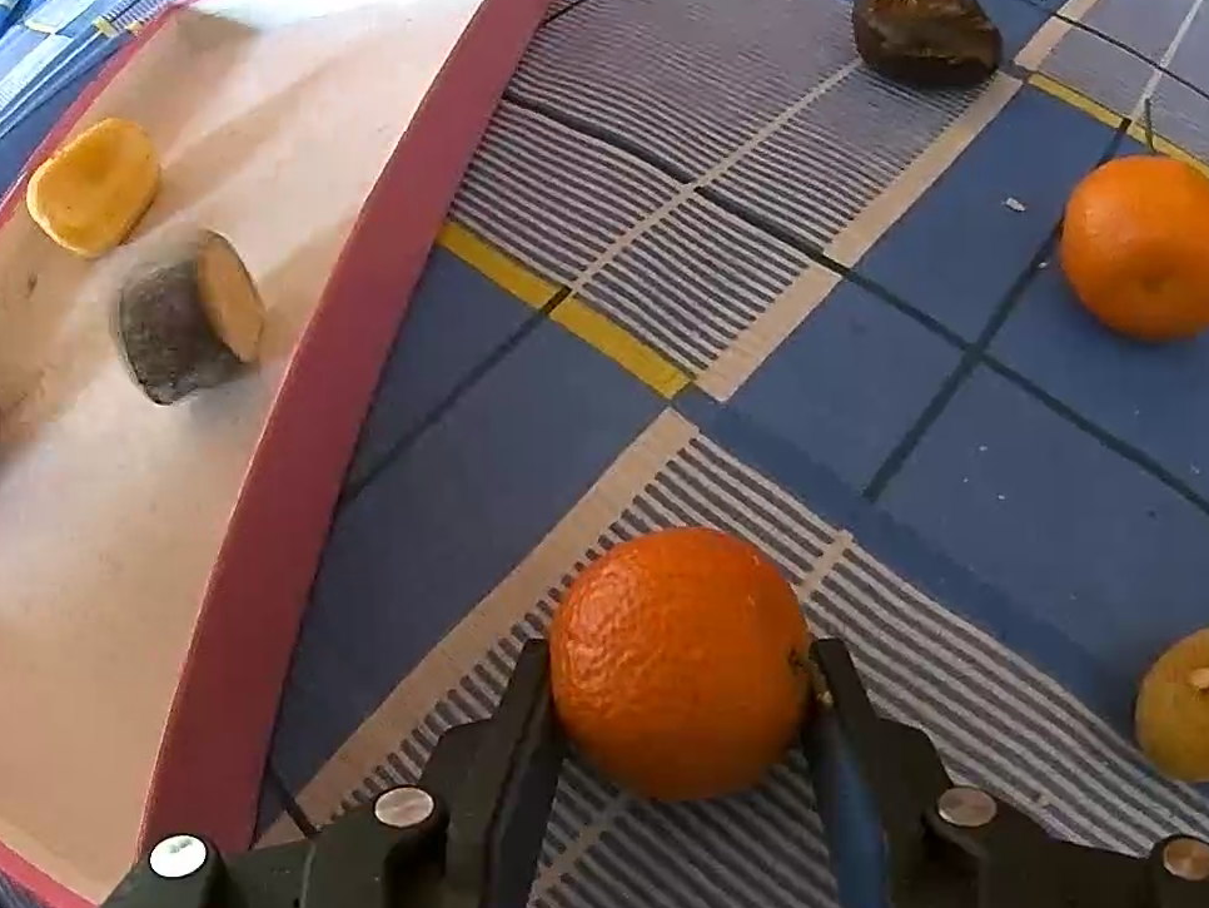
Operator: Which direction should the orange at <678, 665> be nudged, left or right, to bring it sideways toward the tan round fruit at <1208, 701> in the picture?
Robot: Right
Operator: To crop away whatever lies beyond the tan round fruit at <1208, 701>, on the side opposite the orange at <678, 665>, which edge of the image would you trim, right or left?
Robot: Right
